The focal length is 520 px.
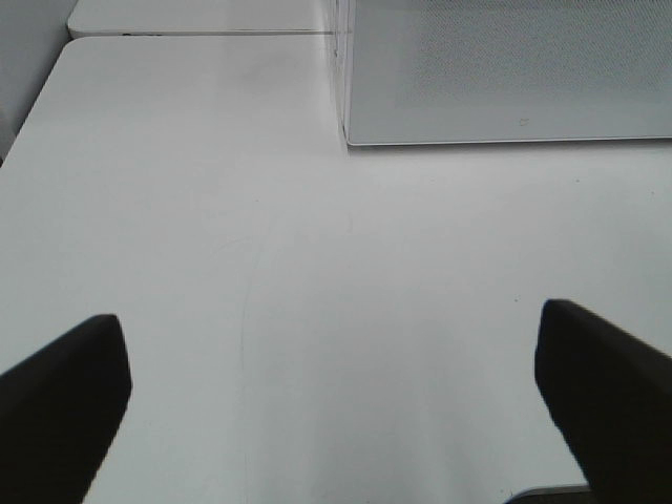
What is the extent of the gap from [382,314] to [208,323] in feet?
0.46

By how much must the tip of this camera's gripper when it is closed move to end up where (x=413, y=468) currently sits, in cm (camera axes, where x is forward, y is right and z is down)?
(22.5, 5.2, 12.7)

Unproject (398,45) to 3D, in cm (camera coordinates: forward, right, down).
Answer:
(45.9, 5.7, -16.2)

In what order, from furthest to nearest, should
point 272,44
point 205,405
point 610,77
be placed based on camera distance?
point 272,44
point 610,77
point 205,405

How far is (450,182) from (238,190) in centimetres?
21.5

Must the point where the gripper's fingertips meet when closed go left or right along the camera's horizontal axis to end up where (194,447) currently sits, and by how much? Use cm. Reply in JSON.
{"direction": "left", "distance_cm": 9.4}

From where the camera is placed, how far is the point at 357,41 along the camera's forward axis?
17.90 inches

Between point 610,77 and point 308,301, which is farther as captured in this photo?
point 610,77

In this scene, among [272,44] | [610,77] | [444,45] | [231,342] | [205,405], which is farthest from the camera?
[272,44]

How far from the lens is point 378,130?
528mm

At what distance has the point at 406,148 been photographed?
1.842 feet

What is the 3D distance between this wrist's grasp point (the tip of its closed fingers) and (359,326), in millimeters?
300

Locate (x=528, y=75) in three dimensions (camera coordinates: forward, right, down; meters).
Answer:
(0.492, 0.183, -0.145)

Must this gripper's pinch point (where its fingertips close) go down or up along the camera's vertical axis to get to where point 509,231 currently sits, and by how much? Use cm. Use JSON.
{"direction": "up", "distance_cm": 2.9}

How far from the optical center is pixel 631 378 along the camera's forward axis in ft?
0.29

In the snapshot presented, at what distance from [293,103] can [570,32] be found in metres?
0.30

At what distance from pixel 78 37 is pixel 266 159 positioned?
38.9cm

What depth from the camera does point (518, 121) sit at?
21.02 inches

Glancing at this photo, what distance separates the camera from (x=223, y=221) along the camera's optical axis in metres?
0.49

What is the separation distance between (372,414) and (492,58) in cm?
32.8

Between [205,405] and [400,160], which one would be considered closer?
[205,405]

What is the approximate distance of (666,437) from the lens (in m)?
0.08

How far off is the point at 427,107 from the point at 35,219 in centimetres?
39.0

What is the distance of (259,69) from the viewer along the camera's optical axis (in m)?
0.66

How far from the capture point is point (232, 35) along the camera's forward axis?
721mm

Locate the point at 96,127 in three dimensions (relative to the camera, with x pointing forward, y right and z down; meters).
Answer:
(0.585, -0.266, -0.114)

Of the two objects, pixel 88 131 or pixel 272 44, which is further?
pixel 272 44
